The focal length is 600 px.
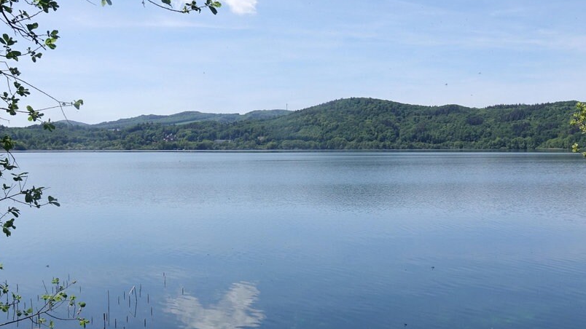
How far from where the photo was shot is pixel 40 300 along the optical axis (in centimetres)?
1734

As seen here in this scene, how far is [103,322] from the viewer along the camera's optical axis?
1656 centimetres

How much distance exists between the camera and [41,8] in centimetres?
492

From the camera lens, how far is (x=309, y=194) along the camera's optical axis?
49.4 meters

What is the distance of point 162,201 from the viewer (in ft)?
147

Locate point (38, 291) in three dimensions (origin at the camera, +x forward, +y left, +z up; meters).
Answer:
(18.64, 7.93, -3.98)

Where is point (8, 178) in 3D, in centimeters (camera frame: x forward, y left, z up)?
(5936, 2801, -146)

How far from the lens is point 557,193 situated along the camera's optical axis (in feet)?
152

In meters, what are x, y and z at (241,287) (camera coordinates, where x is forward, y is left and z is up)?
(20.17, 1.74, -4.19)

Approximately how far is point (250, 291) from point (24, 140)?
42.3 ft

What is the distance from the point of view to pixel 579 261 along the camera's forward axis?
896 inches

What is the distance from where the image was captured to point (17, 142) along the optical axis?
650 cm

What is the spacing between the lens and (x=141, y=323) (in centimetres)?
1664
